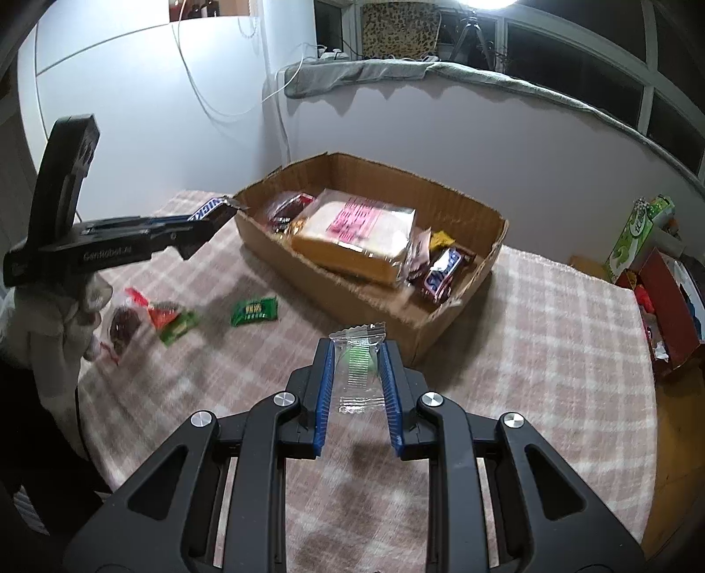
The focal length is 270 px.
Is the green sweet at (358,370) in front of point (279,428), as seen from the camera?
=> No.
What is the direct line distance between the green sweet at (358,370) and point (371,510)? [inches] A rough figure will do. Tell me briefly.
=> The actual distance between the green sweet at (358,370) and point (371,510) is close to 4 inches.
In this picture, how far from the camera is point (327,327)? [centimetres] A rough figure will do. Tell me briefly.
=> Relative to the camera, point (327,327) sits at a depth of 23 centimetres.
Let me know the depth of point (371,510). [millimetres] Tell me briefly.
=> The distance between the lens and point (371,510) is 124 millimetres.
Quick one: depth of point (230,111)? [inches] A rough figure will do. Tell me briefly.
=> Relative to the camera, point (230,111) sits at a depth of 22 inches.
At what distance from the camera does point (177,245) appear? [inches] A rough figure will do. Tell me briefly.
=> The z-distance from the camera to point (177,245) is 7 inches.
